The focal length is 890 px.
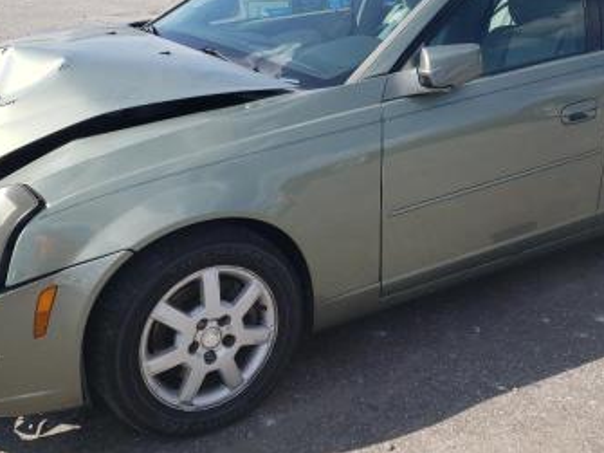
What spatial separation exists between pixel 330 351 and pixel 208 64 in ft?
4.06

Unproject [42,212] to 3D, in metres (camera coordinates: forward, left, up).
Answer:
(2.69, 0.76, 0.05)

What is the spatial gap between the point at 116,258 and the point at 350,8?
1.57 meters

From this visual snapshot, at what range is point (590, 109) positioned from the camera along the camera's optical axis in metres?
3.65

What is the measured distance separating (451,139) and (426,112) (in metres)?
0.15

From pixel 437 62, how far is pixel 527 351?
1249 mm

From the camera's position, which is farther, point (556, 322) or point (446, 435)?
point (556, 322)

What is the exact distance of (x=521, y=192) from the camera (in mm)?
3552

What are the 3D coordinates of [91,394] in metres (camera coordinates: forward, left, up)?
(2.94, 0.67, -0.53)

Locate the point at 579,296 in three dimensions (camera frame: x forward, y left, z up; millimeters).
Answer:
(3979, -1266, -322)

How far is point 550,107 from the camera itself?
3527 mm

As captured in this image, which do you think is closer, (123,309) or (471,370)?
(123,309)

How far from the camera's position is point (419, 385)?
3.34 metres

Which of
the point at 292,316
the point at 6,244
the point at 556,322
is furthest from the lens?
the point at 556,322

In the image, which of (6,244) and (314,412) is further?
(314,412)

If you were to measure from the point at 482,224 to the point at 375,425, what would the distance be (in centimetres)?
91

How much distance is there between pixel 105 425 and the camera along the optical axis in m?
3.20

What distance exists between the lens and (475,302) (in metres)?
3.95

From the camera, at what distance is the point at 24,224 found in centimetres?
267

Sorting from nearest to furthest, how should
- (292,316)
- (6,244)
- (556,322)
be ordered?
(6,244) < (292,316) < (556,322)

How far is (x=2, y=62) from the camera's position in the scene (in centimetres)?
346

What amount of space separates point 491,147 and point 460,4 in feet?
1.87

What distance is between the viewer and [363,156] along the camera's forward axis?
3097 millimetres
